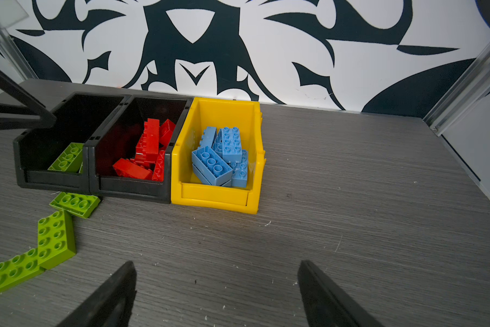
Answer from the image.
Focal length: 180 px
Relative to the gripper's fingertips, which is farther away, the blue brick at (207, 161) or the yellow container at (214, 112)?
the yellow container
Is the gripper to the right or left of the black bin at (115, 145) in the image?
right
Hey, are your fingertips off to the right of the red lego at (167, 127)? Return a boolean.
true
Is 0.09 m of forward travel enough to carry the fingertips beyond the point where they line up with the black bin at (115, 145)? Return a boolean.
false
